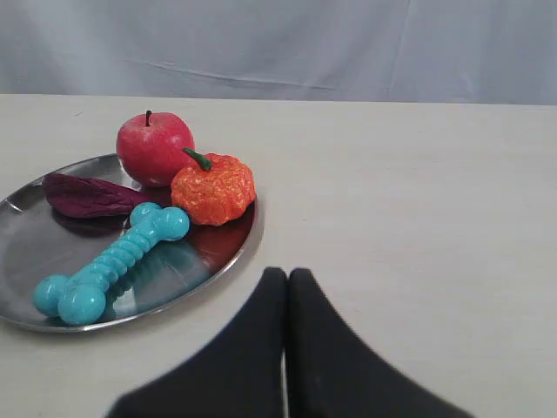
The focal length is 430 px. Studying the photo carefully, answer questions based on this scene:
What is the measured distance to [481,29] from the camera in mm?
954

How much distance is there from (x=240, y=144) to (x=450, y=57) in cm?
66.2

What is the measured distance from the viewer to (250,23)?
0.971m

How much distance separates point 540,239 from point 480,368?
0.553 ft

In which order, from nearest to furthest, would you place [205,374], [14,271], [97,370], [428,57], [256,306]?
[205,374]
[256,306]
[97,370]
[14,271]
[428,57]

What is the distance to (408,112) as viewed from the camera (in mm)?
635

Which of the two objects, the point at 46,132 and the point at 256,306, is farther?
the point at 46,132

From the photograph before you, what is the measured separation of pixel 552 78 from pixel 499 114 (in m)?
0.512

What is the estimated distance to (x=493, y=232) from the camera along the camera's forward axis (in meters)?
0.411

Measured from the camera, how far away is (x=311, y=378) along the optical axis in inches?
2.60

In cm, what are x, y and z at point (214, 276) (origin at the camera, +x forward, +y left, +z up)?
(35.5, 5.2, -7.0)

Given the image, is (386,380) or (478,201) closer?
(386,380)

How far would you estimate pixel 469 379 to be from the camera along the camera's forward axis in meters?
0.288

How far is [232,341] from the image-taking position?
77mm

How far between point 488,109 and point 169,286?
530mm

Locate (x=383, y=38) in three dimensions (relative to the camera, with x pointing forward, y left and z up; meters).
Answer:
(0.978, -0.240, 0.346)

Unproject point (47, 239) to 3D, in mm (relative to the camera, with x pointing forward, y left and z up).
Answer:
(412, 219, -45)

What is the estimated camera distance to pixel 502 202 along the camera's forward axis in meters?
0.450

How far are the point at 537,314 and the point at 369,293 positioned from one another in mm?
125

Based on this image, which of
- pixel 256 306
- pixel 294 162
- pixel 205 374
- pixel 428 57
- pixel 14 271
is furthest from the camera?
pixel 428 57

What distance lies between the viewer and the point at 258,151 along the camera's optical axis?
0.551 m

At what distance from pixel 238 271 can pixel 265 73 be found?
0.754 metres

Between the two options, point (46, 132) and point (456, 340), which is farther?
point (46, 132)
